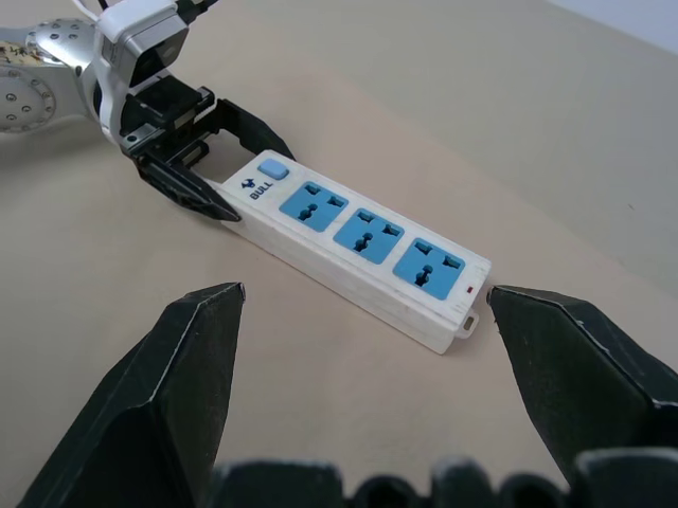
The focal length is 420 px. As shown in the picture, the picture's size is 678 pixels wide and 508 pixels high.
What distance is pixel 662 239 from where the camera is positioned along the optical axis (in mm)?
325

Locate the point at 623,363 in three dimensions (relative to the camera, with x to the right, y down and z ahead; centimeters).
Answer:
(4.4, 1.7, 6.3)

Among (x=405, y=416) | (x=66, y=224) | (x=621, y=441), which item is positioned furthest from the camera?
(x=66, y=224)

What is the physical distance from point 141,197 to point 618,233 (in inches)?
14.27

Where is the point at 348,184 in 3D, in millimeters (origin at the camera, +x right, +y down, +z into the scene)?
(11, -54, 334)

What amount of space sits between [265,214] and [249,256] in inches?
1.51

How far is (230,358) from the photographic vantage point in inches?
3.71

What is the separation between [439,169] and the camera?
0.353 meters

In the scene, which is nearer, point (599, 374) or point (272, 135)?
point (599, 374)

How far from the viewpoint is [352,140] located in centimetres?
36.9

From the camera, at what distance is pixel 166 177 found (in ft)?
0.877

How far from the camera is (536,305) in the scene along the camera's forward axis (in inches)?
3.25

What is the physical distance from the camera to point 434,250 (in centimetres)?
25.0

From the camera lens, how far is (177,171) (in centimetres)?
26.7

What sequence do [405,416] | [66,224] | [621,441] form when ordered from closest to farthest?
[621,441]
[405,416]
[66,224]

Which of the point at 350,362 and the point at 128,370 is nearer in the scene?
the point at 128,370

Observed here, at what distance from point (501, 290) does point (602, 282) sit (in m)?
0.243

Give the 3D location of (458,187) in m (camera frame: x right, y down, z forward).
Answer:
(0.101, -0.053, 0.341)

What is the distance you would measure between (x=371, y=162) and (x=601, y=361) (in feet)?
0.987

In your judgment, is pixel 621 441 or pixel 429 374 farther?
pixel 429 374

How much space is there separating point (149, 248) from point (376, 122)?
0.230 meters

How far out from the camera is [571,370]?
7.2 cm

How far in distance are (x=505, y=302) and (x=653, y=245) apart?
12.03 inches
